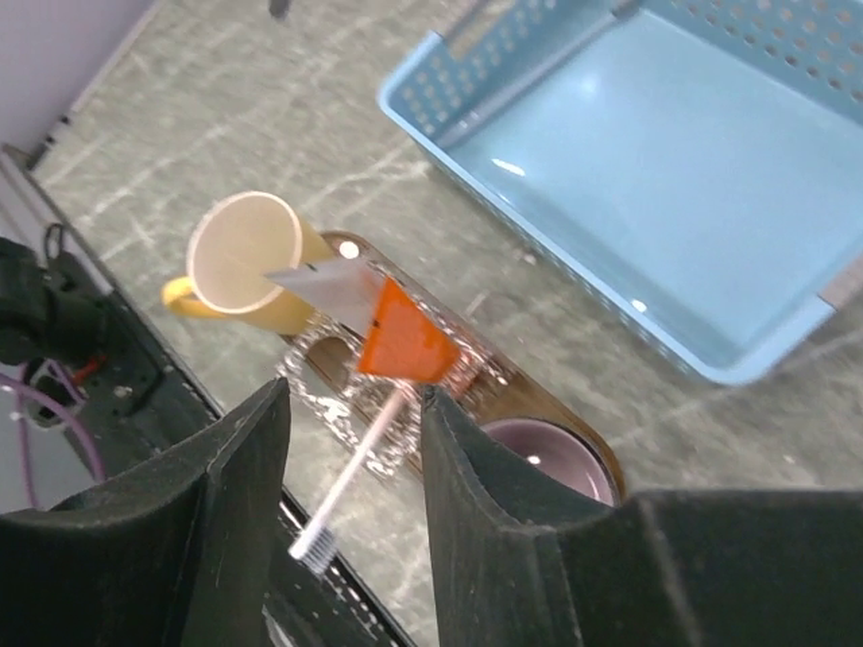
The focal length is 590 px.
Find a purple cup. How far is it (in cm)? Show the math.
Position in the image: (537, 438)
Opposite edges: (506, 419), (613, 490)
Size in the image = √((613 - 506)² + (490 - 419)²) = 128 px
Physical size ≈ 5.9 cm
Distance = focal length × physical size / size in the image = 590 × 5.9 / 128 = 27.2 cm
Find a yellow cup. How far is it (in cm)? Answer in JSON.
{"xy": [251, 241], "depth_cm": 40.8}
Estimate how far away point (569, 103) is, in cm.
44.4
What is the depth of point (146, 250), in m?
0.57
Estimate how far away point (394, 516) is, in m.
0.42
